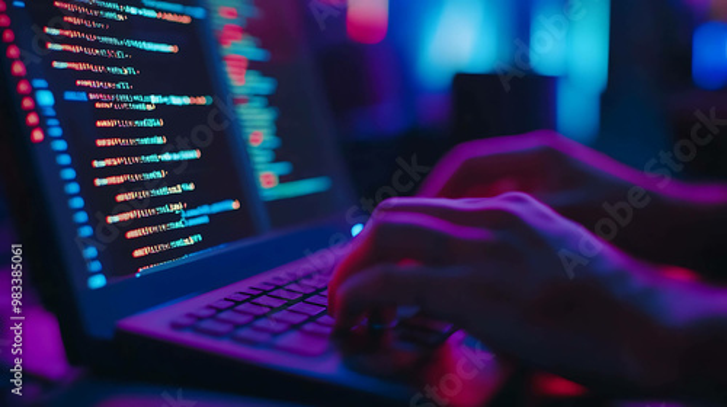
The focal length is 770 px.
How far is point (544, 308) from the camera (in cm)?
47.0
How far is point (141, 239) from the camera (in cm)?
60.6
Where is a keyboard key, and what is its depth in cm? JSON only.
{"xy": [303, 343], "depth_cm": 49.3}
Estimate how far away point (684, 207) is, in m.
0.670
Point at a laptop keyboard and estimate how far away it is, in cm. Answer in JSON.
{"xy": [287, 317], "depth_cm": 53.7}
